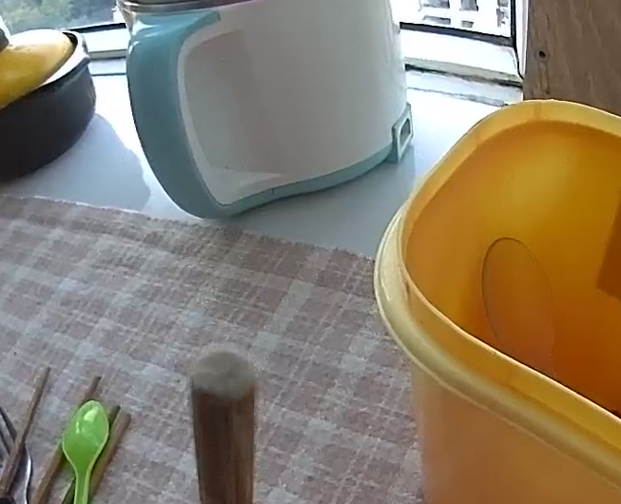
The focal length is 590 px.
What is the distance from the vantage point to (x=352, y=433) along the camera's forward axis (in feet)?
0.843

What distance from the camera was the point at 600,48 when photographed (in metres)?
0.303

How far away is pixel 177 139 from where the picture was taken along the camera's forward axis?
0.974ft

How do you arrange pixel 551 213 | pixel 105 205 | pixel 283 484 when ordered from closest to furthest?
pixel 551 213
pixel 283 484
pixel 105 205

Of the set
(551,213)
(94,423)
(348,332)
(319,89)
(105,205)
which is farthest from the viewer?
(105,205)

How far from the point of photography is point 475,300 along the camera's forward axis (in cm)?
20.2

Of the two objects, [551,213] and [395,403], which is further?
[395,403]

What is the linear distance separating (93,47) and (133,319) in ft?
1.374

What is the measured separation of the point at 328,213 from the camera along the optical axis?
365mm

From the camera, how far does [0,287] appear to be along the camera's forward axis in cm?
36.6

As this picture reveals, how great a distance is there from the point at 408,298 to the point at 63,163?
42.0cm

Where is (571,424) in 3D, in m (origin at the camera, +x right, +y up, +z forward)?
(0.053, -0.031, 0.105)

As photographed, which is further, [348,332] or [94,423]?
[348,332]

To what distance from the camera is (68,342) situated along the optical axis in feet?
1.051

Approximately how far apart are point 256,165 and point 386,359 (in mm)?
142

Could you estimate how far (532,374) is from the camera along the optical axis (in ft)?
0.360

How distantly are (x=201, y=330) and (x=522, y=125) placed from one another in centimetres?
20.3

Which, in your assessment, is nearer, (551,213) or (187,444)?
(551,213)

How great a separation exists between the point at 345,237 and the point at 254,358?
3.84 inches

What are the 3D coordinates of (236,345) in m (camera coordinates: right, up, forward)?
(-0.039, -0.049, 0.300)

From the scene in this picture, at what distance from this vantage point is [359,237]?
0.348m

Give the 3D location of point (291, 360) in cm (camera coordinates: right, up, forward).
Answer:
(-0.9, -5.4, 28.9)

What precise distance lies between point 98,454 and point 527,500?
0.201 m
